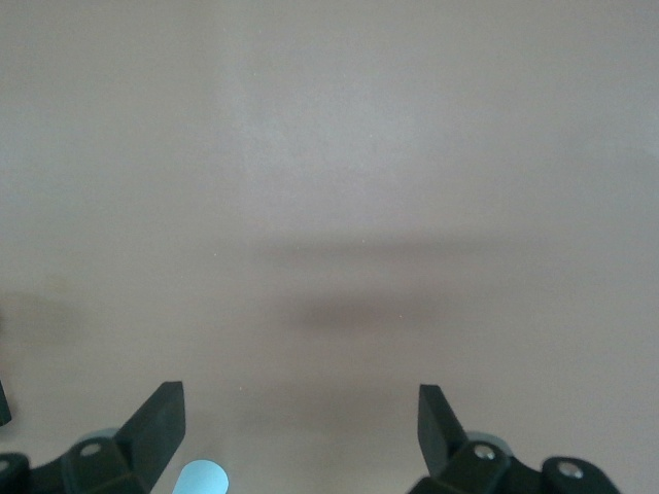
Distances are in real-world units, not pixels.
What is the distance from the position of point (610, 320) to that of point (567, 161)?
0.231 metres

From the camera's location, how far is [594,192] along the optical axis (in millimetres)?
523

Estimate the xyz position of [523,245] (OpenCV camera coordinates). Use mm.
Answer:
(259, -4, 537)

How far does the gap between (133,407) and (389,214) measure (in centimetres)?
47.4

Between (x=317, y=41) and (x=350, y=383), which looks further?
(x=350, y=383)

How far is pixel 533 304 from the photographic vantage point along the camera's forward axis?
54.9 centimetres

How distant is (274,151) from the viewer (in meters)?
0.527

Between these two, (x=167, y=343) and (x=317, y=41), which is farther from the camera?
(x=167, y=343)

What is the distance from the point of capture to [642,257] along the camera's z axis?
0.534 m

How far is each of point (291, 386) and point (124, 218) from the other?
0.335 metres

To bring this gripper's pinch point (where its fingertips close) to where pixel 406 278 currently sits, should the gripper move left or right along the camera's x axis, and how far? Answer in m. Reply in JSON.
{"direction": "right", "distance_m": 0.113}

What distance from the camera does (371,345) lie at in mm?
566

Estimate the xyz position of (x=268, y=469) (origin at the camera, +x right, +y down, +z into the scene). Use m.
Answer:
(-0.097, 0.337, 0.602)

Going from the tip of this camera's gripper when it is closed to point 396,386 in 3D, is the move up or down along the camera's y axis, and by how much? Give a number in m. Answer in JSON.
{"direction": "down", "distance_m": 0.140}

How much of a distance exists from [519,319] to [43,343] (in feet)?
2.256

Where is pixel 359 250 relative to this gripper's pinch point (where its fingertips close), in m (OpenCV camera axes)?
(0.049, -0.057, 0.381)

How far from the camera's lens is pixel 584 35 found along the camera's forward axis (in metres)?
0.493

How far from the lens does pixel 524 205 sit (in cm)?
52.8

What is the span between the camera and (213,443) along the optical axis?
1.963ft

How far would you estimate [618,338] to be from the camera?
1.814 feet

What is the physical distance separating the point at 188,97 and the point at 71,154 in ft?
0.595

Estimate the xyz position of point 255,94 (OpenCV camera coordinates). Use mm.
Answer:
(-99, -201, 516)

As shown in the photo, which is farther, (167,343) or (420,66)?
(167,343)

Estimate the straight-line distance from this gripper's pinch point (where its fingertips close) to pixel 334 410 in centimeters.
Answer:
45.6

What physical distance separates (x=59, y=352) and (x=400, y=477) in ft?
1.773
